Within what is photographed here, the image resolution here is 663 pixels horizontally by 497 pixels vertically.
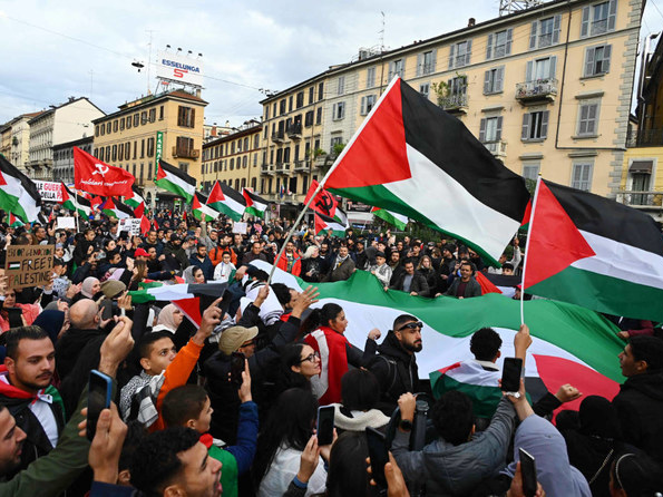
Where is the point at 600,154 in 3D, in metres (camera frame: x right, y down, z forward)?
(14.76, -5.18, 25.26)

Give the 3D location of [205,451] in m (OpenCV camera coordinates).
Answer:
(-0.50, 0.81, 1.78)

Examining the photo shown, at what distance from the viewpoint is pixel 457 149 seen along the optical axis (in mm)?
4098

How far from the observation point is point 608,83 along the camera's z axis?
25078 millimetres

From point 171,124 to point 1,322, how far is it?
5004 centimetres

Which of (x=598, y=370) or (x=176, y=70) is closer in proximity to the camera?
(x=598, y=370)

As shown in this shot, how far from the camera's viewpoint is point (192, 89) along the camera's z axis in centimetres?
5432

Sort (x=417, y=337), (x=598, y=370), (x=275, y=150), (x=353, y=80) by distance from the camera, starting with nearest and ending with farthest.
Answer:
(x=417, y=337) → (x=598, y=370) → (x=353, y=80) → (x=275, y=150)

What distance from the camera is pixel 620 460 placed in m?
2.12

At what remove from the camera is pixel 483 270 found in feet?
35.9

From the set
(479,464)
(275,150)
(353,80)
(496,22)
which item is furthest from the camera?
(275,150)

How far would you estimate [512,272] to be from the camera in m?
8.34

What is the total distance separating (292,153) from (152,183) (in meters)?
17.4

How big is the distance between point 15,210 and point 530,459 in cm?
1009

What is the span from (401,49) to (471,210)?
1384 inches

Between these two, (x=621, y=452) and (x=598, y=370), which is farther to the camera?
(x=598, y=370)

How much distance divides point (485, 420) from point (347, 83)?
40676 mm

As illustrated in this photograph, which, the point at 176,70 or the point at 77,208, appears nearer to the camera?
the point at 77,208

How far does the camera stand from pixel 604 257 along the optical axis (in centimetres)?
380

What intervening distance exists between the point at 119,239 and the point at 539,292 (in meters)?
10.7

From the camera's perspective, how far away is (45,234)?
11020 millimetres

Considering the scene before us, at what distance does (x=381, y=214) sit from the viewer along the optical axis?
1198 centimetres

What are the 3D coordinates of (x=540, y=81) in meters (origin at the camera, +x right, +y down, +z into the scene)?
(12.47, -9.93, 27.27)
